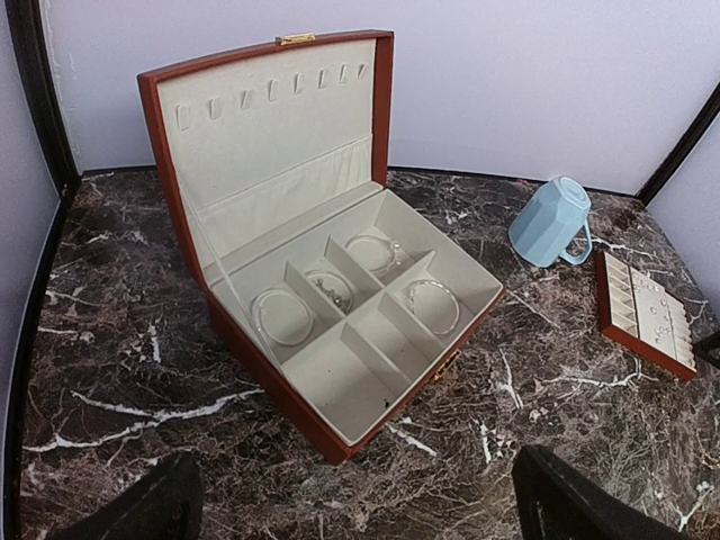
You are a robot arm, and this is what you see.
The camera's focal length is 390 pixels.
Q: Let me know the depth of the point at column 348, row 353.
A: 35 cm
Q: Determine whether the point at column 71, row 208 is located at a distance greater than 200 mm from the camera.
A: Yep
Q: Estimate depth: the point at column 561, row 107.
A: 54 cm
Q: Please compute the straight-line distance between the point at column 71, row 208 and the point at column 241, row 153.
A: 28 cm
